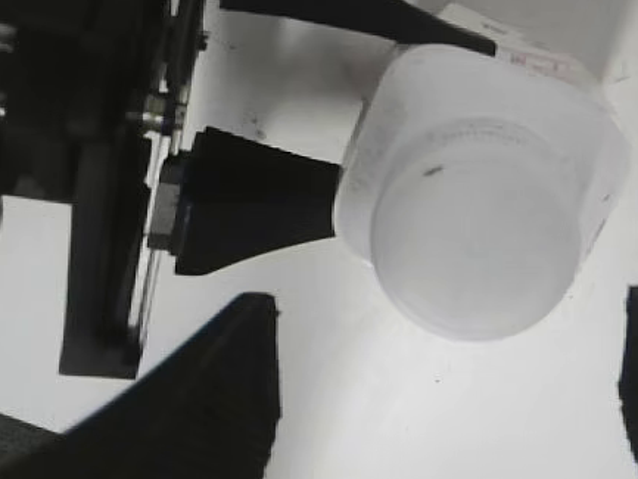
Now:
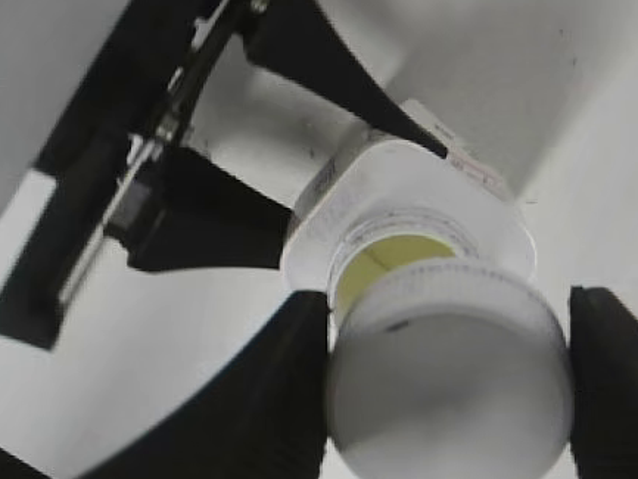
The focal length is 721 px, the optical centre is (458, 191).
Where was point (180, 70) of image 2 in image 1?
[152, 38]
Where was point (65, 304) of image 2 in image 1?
[137, 327]
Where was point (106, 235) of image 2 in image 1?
[151, 246]
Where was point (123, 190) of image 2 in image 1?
[154, 195]
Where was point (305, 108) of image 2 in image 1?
[342, 52]
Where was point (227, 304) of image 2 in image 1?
[329, 282]
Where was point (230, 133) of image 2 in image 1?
[277, 105]
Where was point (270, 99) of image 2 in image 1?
[303, 54]
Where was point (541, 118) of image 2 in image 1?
out of view
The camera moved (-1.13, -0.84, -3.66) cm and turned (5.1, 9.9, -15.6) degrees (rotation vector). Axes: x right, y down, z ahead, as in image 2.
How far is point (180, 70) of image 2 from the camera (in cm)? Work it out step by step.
Match in image 1: (152, 38)
Lens distortion: small
Corrected for the turn = (152, 38) rotated by (-5.1, -9.9, 15.6) degrees = (51, -6)
Disparity in x = 51 − 180 = -129 px
Pixels from centre = 51 − 458 = -407 px
Depth = (focal length × move right − pixels from centre × move ahead) ÷ disparity = (721 × (-1.13) − (-407) × (-3.66)) ÷ (-129) = (-814.73 − 1489.62) ÷ (-129) = -2304.35 ÷ (-129) = 17.9 cm
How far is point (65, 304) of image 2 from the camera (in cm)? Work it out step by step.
Match in image 1: (137, 327)
Lens distortion: small
Corrected for the turn = (137, 327) rotated by (-5.1, -9.9, 15.6) degrees = (-71, 290)
Disparity in x = -71 − 65 = -136 px
Pixels from centre = -71 − 458 = -529 px
Depth = (focal length × move right − pixels from centre × move ahead) ÷ disparity = (721 × (-1.13) − (-529) × (-3.66)) ÷ (-136) = (-814.73 − 1936.14) ÷ (-136) = -2750.87 ÷ (-136) = 20.2 cm
